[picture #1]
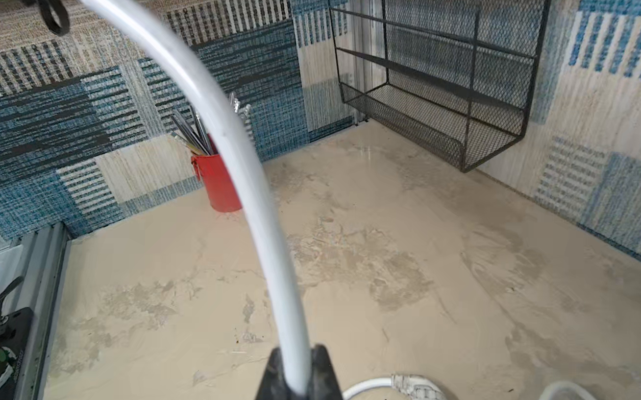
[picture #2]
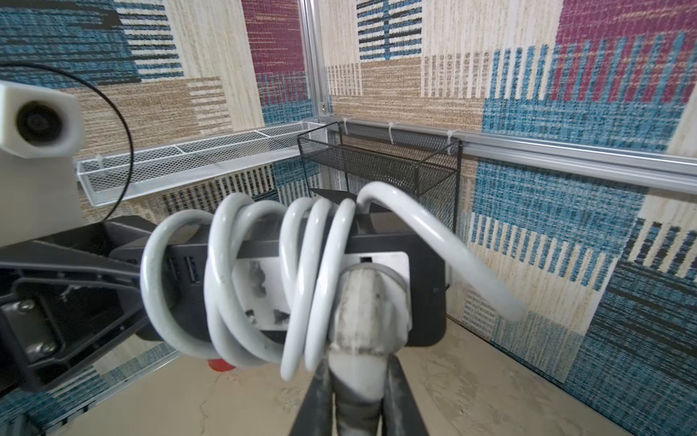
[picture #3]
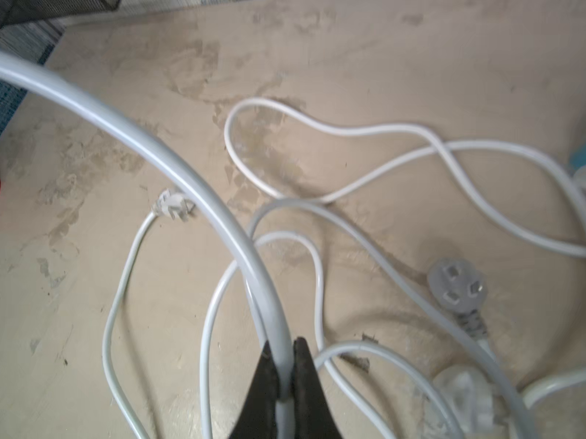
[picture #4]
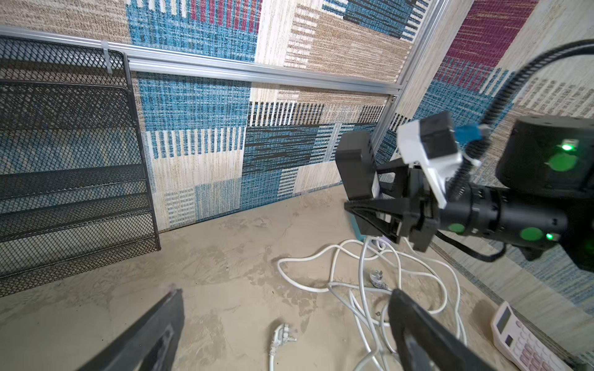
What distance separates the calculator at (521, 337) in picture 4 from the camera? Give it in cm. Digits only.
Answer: 47.1
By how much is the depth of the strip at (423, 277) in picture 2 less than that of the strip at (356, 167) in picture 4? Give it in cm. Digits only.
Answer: 13.1
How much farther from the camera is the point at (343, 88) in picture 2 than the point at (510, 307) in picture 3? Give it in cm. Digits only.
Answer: 46.9
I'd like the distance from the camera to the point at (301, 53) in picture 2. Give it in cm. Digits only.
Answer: 66.8
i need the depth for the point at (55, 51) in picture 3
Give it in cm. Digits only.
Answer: 53.6
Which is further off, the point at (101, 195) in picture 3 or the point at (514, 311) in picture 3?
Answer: point at (101, 195) in picture 3
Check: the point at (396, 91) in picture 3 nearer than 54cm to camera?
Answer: Yes.
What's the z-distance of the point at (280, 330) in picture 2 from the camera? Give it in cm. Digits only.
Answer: 12.7
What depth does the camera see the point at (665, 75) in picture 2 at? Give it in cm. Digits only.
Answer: 28.2
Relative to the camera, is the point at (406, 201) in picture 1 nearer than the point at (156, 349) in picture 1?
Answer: No.
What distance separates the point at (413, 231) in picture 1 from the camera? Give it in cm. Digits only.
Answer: 52.2
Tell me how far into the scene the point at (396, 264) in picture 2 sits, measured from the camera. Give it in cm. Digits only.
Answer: 11.3
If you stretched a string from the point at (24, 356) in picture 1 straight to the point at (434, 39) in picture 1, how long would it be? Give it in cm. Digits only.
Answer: 77.7
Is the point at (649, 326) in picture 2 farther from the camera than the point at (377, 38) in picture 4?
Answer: No.
